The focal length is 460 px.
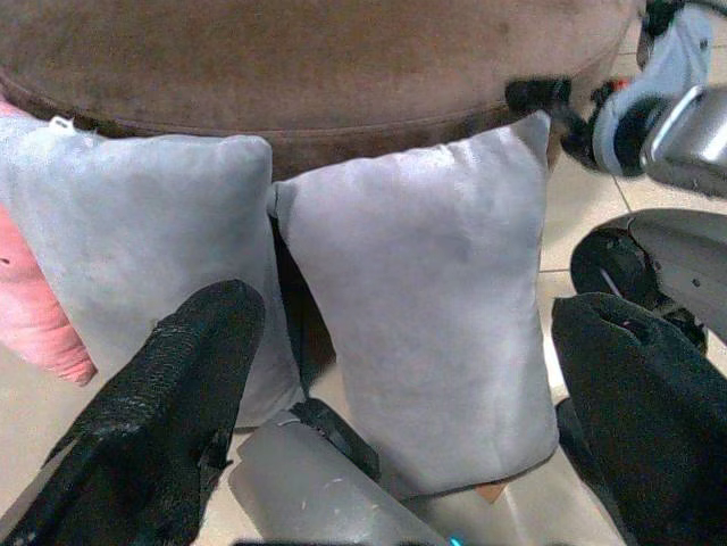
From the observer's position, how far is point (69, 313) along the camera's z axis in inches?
16.93

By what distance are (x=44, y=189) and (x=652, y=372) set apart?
0.414 metres

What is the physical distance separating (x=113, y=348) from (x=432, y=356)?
31.1 cm

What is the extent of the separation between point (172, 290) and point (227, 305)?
33.7cm

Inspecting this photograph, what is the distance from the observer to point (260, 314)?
10.4 cm

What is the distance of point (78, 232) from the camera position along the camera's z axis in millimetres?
362

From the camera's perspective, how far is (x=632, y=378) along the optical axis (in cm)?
7.6

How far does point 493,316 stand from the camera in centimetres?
43.9

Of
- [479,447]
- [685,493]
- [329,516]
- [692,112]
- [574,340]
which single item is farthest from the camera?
[479,447]

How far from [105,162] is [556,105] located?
13.45 inches

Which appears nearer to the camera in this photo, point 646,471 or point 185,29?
point 646,471

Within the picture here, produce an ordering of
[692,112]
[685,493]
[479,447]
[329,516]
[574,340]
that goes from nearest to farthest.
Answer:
[685,493]
[574,340]
[329,516]
[692,112]
[479,447]

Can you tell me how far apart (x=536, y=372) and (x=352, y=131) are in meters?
0.313

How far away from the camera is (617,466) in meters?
0.080

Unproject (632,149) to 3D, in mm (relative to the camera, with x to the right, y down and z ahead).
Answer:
(181, -84, 316)

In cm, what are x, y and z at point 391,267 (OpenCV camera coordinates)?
(2.1, -0.4, 40.8)

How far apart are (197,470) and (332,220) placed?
33.8 cm

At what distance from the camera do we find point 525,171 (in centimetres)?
38.8

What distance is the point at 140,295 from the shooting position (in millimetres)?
392

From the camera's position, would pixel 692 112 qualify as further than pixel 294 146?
No

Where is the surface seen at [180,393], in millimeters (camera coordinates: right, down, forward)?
(-26, 17, 65)

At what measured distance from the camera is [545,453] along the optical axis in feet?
1.865

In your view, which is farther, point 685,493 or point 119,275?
point 119,275
